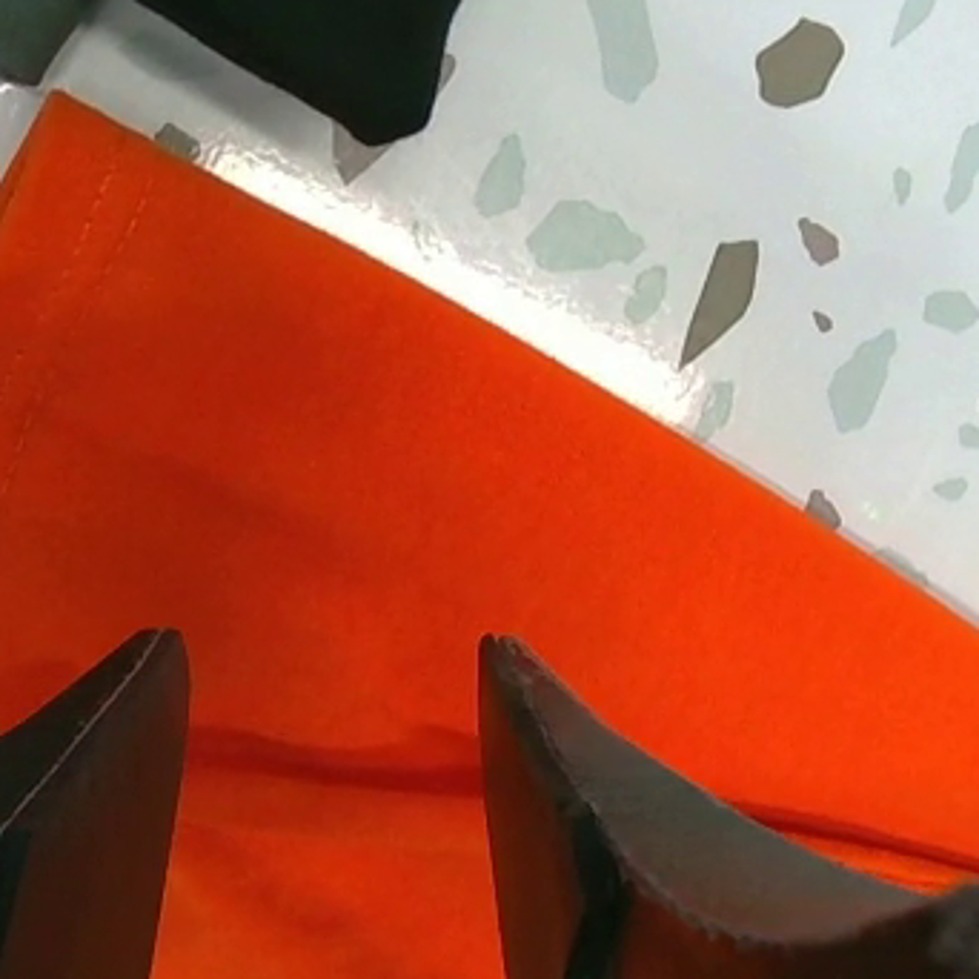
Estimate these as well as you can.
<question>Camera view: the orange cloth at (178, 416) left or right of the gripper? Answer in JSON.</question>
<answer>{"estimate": "left"}</answer>
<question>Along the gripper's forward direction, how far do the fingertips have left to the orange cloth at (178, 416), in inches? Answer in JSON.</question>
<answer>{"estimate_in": 1.9}</answer>
